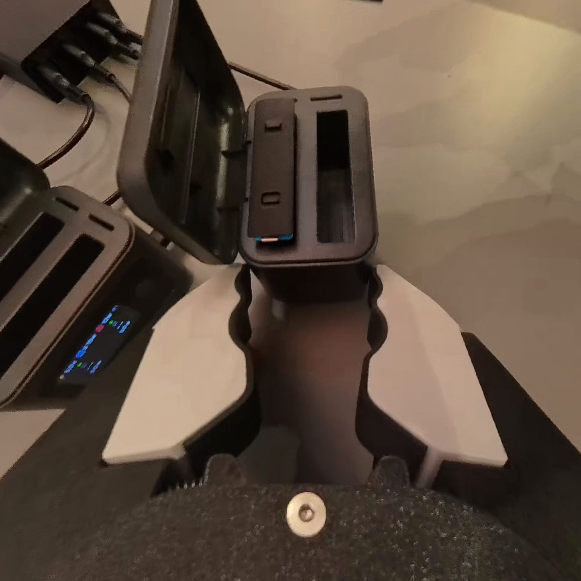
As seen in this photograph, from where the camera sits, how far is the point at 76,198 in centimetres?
12.7

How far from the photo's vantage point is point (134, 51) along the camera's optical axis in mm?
202

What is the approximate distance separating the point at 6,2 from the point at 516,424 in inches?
13.18

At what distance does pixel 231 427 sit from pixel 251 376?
12mm

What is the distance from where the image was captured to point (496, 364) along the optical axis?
0.078m

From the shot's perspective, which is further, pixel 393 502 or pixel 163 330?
pixel 163 330

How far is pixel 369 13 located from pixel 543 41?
10.5cm

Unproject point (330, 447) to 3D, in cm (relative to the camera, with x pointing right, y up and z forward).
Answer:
(1.7, -6.4, 13.1)

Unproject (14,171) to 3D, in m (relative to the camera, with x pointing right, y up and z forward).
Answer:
(-0.101, 0.044, 0.127)

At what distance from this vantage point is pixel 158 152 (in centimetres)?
8.0

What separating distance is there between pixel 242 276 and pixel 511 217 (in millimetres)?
131

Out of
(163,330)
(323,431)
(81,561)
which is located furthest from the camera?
(323,431)

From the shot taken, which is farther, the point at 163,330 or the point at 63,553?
the point at 163,330

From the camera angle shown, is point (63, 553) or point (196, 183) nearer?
point (63, 553)

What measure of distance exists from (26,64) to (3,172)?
0.119 metres

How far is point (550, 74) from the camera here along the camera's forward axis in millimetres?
171

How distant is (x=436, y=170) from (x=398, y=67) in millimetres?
75

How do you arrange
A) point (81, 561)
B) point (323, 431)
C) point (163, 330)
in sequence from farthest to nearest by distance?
point (323, 431) > point (163, 330) > point (81, 561)

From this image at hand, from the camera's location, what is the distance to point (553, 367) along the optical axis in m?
0.127

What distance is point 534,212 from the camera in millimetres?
148

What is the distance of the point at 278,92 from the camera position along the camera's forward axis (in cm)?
12.4

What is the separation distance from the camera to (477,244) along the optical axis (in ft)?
0.485

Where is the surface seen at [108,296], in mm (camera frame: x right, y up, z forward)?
(-64, -2, 120)
